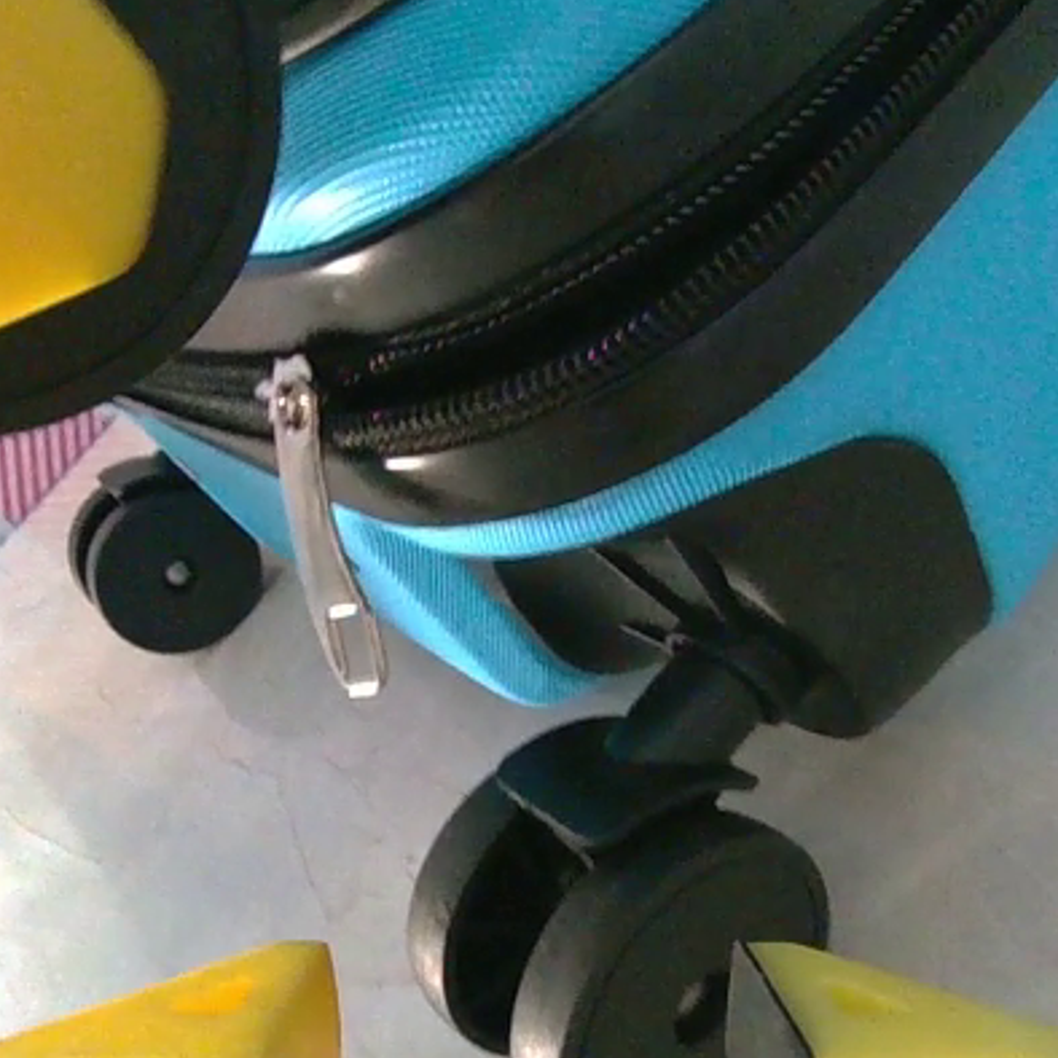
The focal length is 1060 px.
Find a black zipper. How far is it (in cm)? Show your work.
Pixel: (452, 382)
Edge pixels: (327, 447), (997, 34)
Apparent span = √((997 - 327)² + (447 - 34)²) = 787 px
Real span ≈ 8.8 cm
Distance from the camera = focal length × real span / apparent span = 1060 × 8.8 / 787 = 11.9 cm
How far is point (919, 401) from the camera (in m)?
0.135
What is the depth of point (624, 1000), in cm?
14.6
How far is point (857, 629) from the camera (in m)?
0.153
